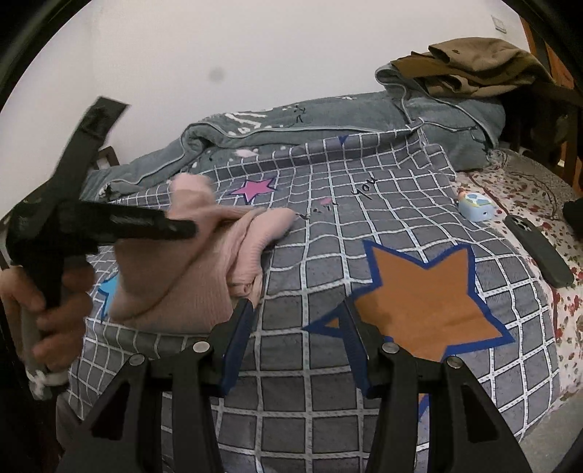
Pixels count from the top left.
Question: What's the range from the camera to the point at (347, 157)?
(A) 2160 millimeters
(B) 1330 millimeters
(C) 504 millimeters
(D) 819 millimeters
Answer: (C)

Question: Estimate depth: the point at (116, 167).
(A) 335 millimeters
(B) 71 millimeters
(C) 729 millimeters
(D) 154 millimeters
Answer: (C)

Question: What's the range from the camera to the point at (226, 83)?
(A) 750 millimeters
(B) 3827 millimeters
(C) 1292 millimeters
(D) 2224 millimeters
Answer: (A)

